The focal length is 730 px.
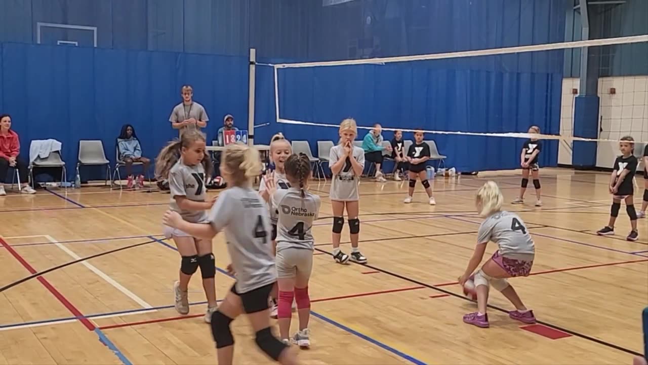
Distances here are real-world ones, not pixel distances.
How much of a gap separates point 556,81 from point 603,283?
14967mm

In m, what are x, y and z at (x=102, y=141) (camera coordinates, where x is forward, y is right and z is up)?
(14.40, -4.35, 0.81)

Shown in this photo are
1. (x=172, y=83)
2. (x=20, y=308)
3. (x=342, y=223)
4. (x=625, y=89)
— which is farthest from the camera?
(x=625, y=89)

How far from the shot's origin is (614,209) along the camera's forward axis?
936 cm

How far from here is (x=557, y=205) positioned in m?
12.6

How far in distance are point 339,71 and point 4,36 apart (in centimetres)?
717

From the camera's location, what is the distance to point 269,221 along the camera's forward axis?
359cm

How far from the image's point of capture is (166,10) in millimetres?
16266

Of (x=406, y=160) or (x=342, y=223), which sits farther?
(x=406, y=160)

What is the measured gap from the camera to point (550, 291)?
246 inches

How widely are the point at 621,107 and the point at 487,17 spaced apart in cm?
443

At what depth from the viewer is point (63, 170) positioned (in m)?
13.7

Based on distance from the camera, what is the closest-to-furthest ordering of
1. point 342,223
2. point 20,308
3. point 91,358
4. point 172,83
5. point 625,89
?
point 91,358
point 20,308
point 342,223
point 172,83
point 625,89

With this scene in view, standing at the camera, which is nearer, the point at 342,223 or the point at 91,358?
the point at 91,358

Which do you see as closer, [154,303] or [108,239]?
[154,303]

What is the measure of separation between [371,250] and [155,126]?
809 cm

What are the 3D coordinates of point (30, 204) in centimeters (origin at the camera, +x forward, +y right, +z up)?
(1129, -453, -34)

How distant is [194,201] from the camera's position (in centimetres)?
488

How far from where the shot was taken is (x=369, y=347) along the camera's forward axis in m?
4.65

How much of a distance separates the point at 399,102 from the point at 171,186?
44.6ft

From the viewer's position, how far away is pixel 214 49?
16750mm

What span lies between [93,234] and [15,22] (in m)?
7.88

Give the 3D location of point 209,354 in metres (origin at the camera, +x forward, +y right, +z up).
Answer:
(4.42, -0.69, -1.04)
